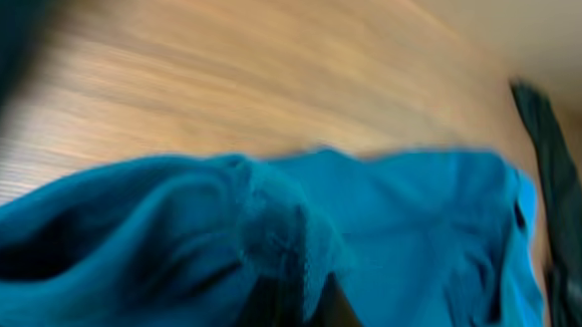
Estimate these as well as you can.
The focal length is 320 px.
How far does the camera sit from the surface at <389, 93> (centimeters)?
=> That's 38.6 centimetres.
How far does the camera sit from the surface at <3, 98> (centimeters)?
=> That's 19.2 centimetres.
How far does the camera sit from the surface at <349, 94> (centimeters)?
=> That's 35.0 centimetres.
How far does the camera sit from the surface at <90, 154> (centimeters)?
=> That's 21.3 centimetres.
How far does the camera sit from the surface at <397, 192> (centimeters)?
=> That's 33.9 centimetres.
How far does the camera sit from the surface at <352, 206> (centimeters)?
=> That's 30.2 centimetres.
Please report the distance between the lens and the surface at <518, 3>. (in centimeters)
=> Roughly 45.3 centimetres from the viewpoint.
